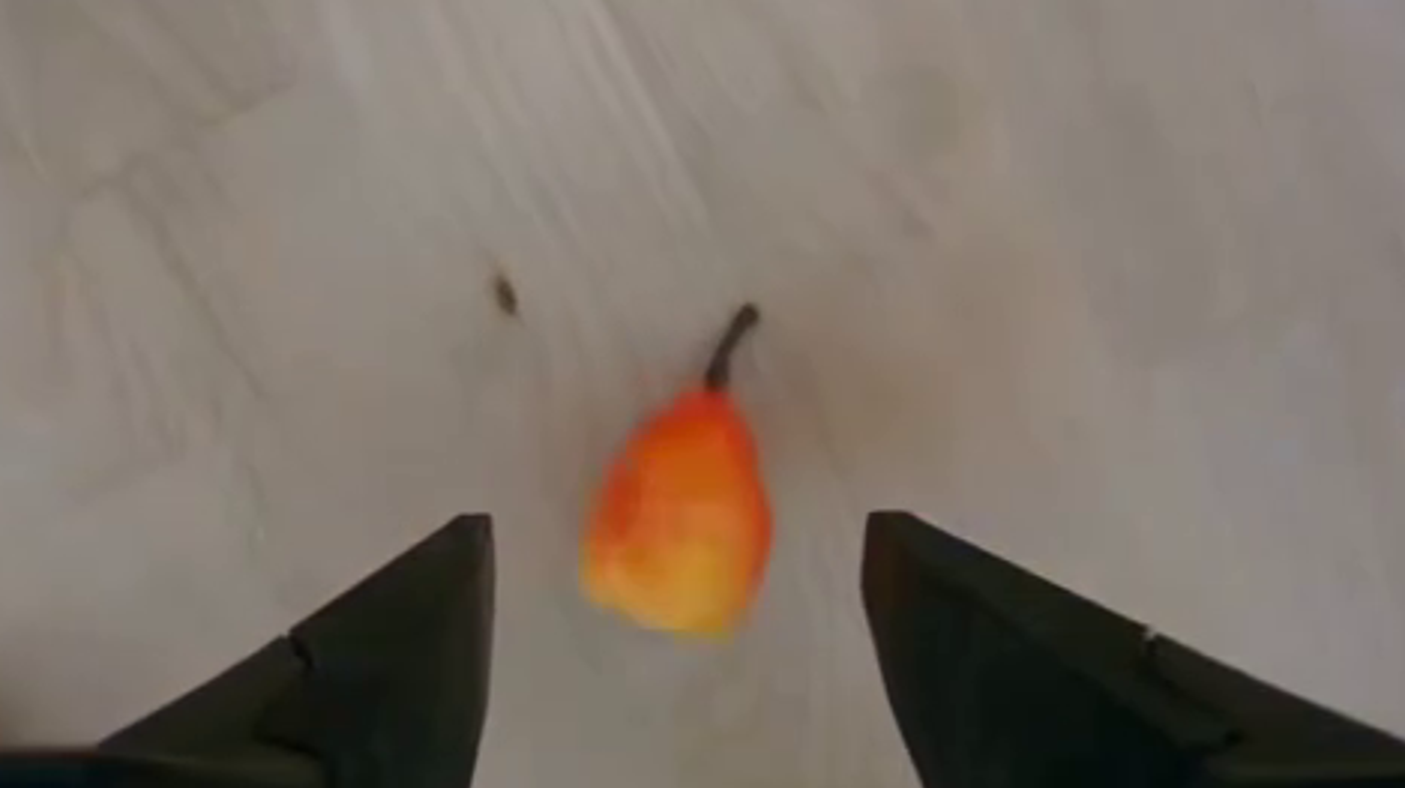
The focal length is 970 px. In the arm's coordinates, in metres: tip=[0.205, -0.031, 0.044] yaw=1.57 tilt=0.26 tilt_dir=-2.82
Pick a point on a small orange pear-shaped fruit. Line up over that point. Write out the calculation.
Small orange pear-shaped fruit: pixel (693, 546)
Spot straight below the gripper: (674, 496)
Gap right in the image ≈ 0.003 m
Gap up in the image ≈ -0.006 m
Image right, in the arm's axes = (cos(yaw), sin(yaw)) = (cos(1.57), sin(1.57)) = (0.001, 1.000)
Image up, in the arm's axes = (-sin(yaw), cos(yaw)) = (-1.000, 0.001)
Move = gap right · image right + gap up · image up = 0.003 · (0.001, 1.000) + (-0.006) · (-1.000, 0.001) = (0.006, 0.003) m
Target = tip + move = (0.205, -0.031) + (0.006, 0.003) = (0.211, -0.028) m
Distance to move = √(0.006² + 0.003²) = 0.007 m
Lined up before the move (within 0.02 m)? 0.007 < 0.02, so yes
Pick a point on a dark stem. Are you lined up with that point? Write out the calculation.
Dark stem: pixel (741, 325)
Spot straight below the gripper: (674, 496)
Gap right in the image ≈ 0.011 m
Gap up in the image ≈ 0.024 m
Image right, in the arm's axes = (cos(yaw), sin(yaw)) = (cos(1.57), sin(1.57)) = (0.001, 1.000)
Image up, in the arm's axes = (-sin(yaw), cos(yaw)) = (-1.000, 0.001)
Move = gap right · image right + gap up · image up = 0.011 · (0.001, 1.000) + 0.024 · (-1.000, 0.001) = (-0.024, 0.011) m
Target = tip + move = (0.205, -0.031) + (-0.024, 0.011) = (0.181, -0.020) m
Distance to move = √((-0.024)² + 0.011²) = 0.026 m
Lined up (within 0.02 m)? 0.026 ≥ 0.02, so no
